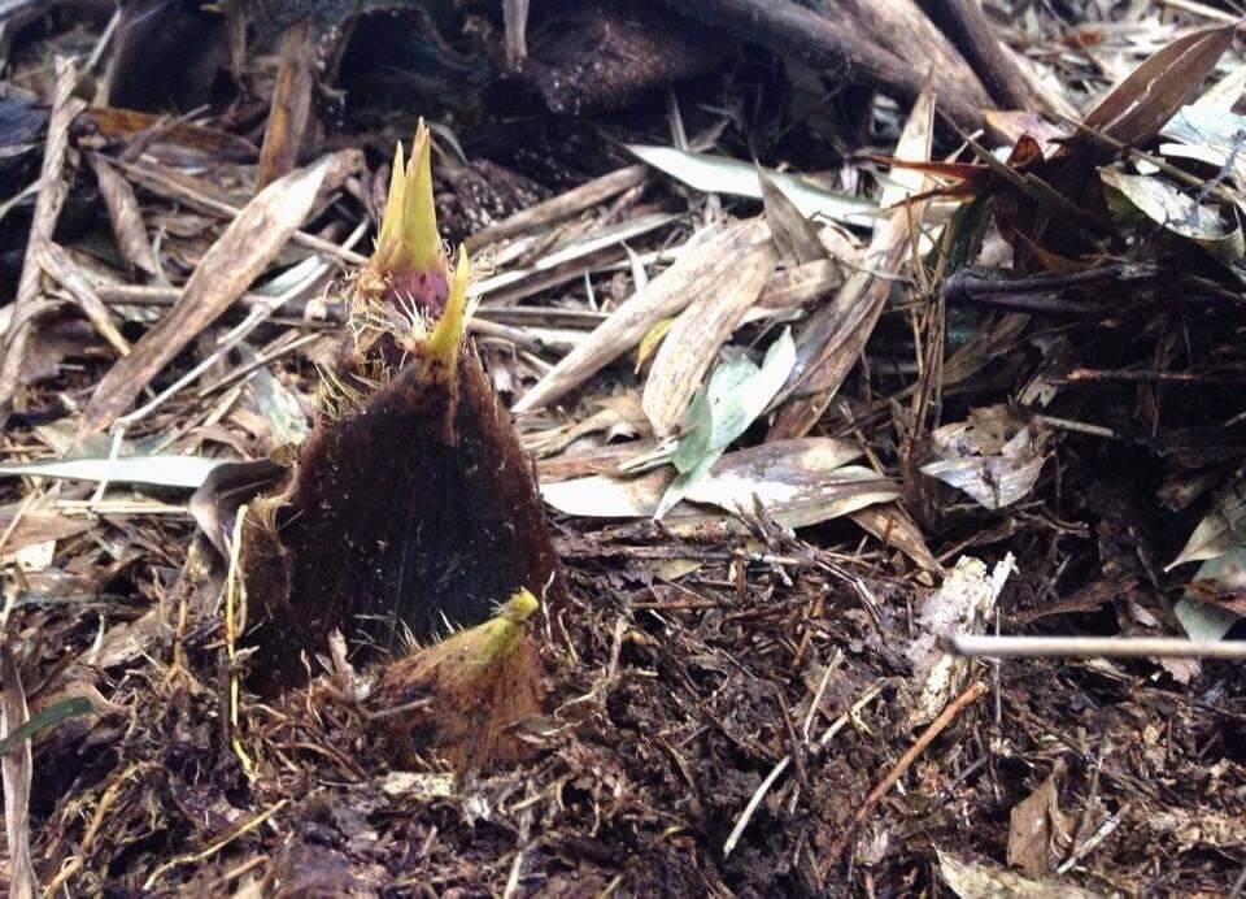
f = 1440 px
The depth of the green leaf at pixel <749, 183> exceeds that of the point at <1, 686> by 19 cm.
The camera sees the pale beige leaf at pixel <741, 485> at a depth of 65 cm.
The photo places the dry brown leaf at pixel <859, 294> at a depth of 71 cm.
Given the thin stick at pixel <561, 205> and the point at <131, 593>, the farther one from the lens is the thin stick at pixel <561, 205>.
